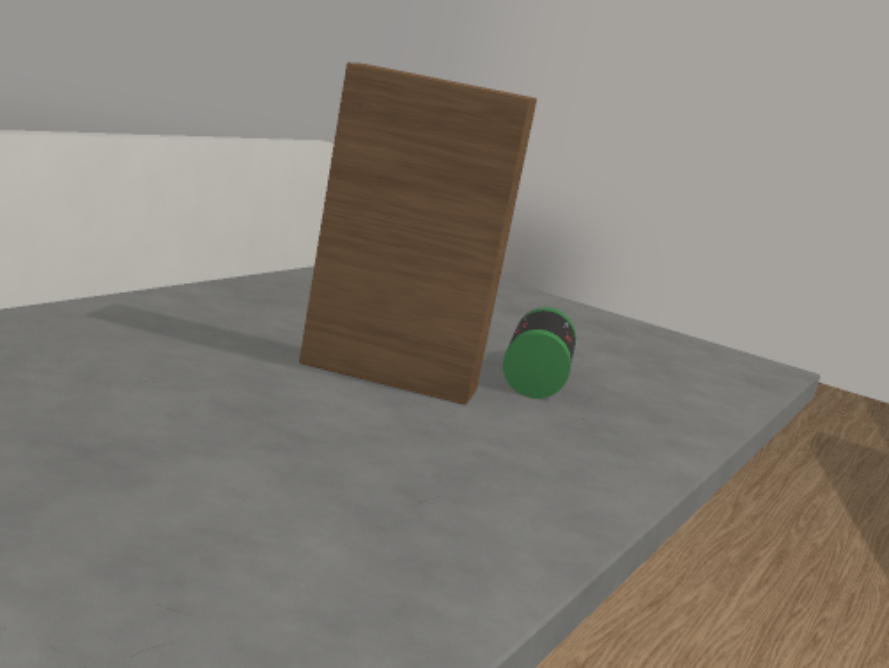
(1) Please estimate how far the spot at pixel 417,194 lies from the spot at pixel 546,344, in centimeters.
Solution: 17.3
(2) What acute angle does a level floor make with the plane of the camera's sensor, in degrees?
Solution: 75
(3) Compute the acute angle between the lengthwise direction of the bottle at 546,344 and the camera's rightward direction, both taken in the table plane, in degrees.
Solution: 80
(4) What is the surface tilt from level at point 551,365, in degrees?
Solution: 90
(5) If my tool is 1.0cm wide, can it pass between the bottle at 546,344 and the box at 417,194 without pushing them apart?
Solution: Yes.
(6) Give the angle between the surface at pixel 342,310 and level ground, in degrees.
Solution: 90
